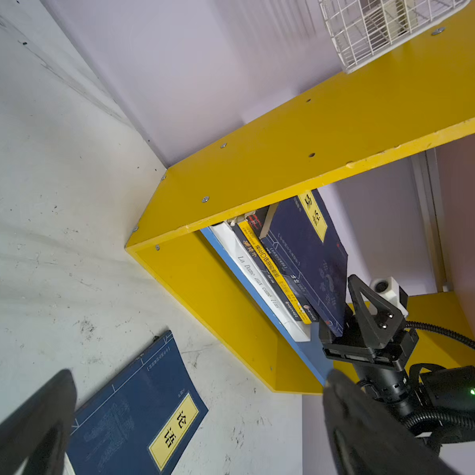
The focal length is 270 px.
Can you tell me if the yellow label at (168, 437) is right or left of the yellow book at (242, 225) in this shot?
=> Left.
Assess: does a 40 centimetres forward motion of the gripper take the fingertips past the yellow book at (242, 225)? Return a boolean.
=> True
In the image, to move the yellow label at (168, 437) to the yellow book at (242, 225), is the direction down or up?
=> Up.
